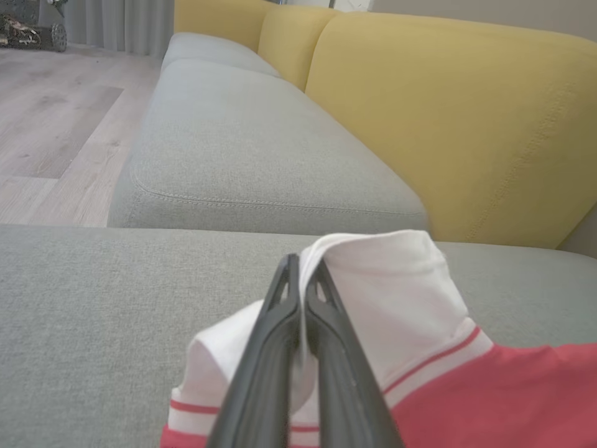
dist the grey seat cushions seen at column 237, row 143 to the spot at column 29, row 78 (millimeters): 1934
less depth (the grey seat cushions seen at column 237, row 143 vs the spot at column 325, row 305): spot at column 325, row 305
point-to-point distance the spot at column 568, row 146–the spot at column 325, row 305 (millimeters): 610
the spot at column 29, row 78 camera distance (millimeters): 1687
